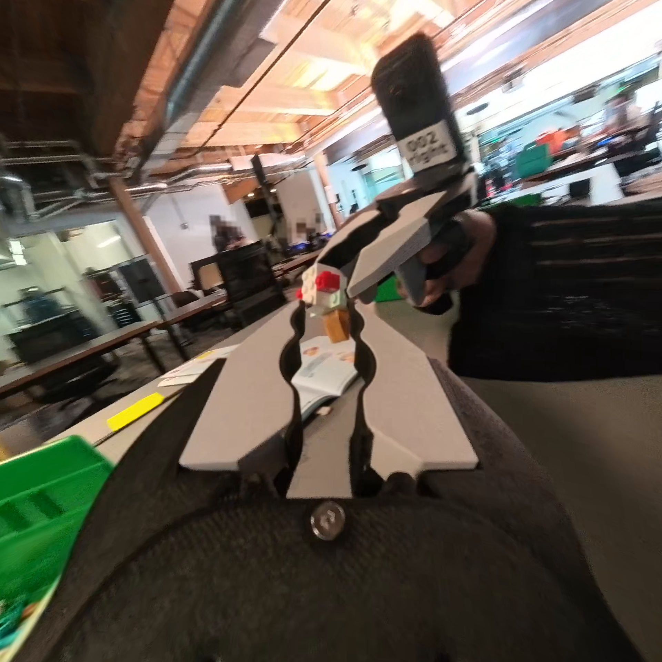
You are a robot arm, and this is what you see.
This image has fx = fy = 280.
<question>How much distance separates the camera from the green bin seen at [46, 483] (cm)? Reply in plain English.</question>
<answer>Its depth is about 18.7 cm.</answer>
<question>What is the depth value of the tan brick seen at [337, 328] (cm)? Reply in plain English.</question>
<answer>The tan brick seen at [337, 328] sits about 14.9 cm away.</answer>
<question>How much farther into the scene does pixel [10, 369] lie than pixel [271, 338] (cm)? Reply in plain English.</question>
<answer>Pixel [10, 369] sits 395.9 cm further back.</answer>
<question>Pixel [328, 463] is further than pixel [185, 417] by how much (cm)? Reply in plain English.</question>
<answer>15.2 cm.</answer>
